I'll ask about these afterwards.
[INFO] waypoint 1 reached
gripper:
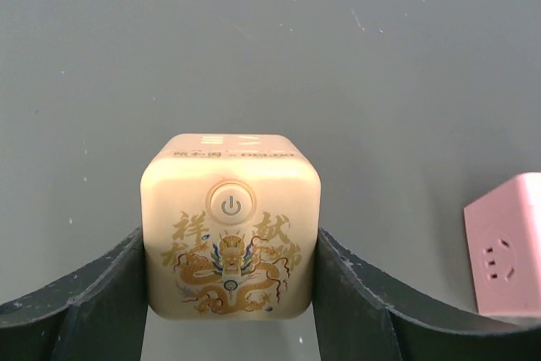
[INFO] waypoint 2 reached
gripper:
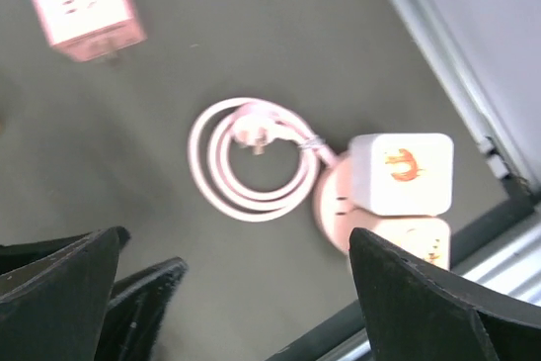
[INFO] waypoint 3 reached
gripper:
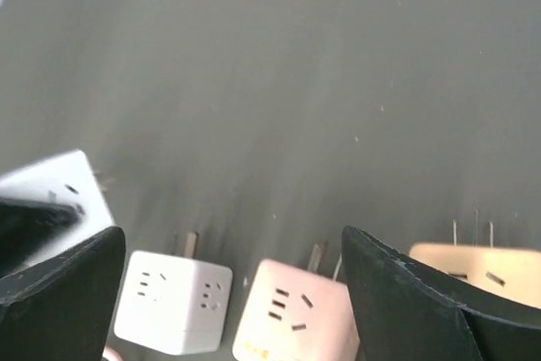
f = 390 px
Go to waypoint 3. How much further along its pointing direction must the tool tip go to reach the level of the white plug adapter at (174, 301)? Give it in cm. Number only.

1.7

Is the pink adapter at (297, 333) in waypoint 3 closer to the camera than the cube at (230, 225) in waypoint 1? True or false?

False.

